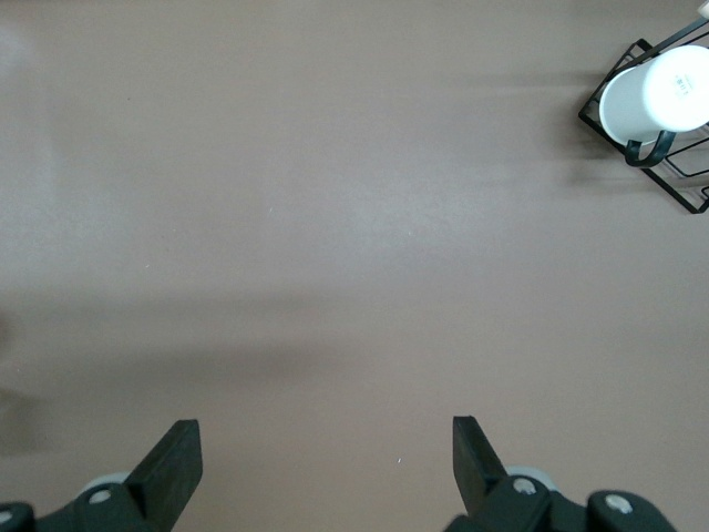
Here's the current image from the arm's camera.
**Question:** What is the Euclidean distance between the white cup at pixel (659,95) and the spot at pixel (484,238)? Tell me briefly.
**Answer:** Close to 24.7 cm.

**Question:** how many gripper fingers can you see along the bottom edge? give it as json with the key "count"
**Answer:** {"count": 2}

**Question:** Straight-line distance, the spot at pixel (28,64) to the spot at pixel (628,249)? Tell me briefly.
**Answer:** The distance is about 85.0 cm.

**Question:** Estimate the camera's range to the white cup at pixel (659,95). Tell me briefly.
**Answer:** About 43.2 cm from the camera.

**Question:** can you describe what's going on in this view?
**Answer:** a white mug with a dark handle lies on its side in a black wire rack at the top right. most of the view is a plain, slightly shiny beige surface with soft shadows. two dark gripper fingers reach in from the bottom edge.

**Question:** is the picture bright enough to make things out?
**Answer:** yes, it's well lit

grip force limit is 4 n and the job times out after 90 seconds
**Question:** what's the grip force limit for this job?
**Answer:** the grip force limit is 4 n.

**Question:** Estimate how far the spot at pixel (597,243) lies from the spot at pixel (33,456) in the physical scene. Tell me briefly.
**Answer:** Estimated: 83.8 cm.

